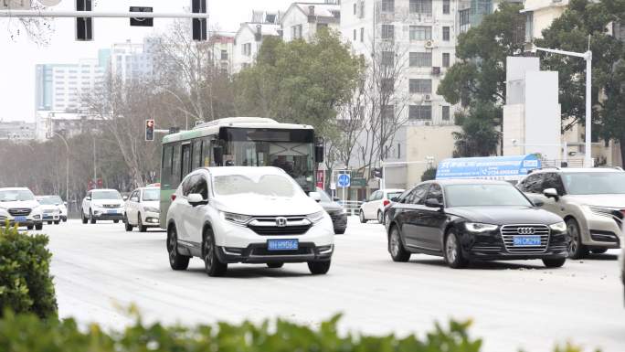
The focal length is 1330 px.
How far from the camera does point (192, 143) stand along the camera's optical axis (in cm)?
3222

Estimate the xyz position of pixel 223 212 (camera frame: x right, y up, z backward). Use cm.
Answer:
(-128, -52, -1902)

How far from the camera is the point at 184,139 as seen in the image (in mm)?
32938

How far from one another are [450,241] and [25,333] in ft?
55.6

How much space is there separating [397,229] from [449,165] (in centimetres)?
4943

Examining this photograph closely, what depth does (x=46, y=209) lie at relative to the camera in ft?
195

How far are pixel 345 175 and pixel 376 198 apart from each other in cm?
1377

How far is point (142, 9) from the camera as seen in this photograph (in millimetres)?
29172

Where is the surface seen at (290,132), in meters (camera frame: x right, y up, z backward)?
(-0.52, 1.01, -30.55)

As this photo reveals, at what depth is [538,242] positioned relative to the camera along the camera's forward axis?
20234 millimetres

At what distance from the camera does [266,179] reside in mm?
20406

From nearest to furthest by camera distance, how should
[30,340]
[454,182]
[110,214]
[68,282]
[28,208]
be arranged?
[30,340] < [68,282] < [454,182] < [28,208] < [110,214]

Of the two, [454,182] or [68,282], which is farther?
[454,182]

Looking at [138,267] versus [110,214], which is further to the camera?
[110,214]

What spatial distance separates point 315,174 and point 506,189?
355 inches

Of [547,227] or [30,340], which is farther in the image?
[547,227]

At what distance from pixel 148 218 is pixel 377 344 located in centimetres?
3970

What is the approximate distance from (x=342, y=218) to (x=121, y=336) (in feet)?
117

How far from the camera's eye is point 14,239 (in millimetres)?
10609

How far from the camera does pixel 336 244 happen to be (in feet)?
106

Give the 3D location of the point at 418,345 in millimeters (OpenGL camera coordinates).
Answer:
(336, -539, -4230)

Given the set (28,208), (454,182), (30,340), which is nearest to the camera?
(30,340)

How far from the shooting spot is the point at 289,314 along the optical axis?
43.6 ft
